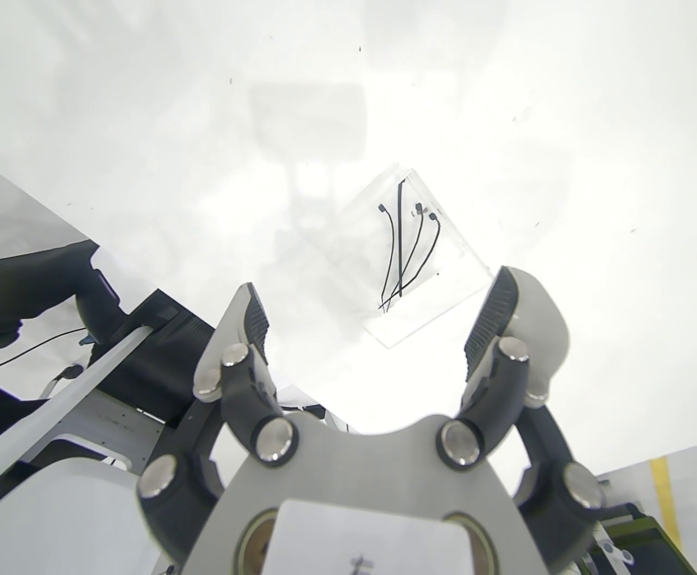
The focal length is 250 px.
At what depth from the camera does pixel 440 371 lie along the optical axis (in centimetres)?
25.8

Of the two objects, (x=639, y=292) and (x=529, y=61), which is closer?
(x=529, y=61)

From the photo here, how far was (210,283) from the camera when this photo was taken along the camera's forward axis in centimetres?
20.0

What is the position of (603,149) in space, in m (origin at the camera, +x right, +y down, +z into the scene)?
(0.155, -0.079, 0.161)

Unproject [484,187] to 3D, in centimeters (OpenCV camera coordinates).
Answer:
(8.1, -5.8, 17.0)

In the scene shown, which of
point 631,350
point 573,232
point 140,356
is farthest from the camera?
point 140,356

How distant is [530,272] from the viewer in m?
0.204

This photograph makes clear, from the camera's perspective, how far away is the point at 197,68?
5.34 inches

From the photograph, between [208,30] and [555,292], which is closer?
[208,30]

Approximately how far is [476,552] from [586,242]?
22.5cm

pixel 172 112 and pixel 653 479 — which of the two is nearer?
pixel 172 112

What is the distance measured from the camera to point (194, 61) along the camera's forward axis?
134 mm

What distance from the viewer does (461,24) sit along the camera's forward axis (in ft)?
0.428

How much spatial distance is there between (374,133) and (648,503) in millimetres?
3711

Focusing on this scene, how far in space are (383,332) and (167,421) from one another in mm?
678

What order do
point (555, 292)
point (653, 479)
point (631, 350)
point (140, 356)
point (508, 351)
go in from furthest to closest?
1. point (653, 479)
2. point (140, 356)
3. point (631, 350)
4. point (555, 292)
5. point (508, 351)

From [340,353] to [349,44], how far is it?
9.26 inches

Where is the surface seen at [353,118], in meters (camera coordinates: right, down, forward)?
(-0.010, -0.093, 0.149)

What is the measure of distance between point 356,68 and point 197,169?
0.387 feet

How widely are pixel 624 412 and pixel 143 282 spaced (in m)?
0.872

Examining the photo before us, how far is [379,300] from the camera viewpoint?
8.38 inches

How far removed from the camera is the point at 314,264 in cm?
19.5

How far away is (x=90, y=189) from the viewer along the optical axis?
0.163 meters
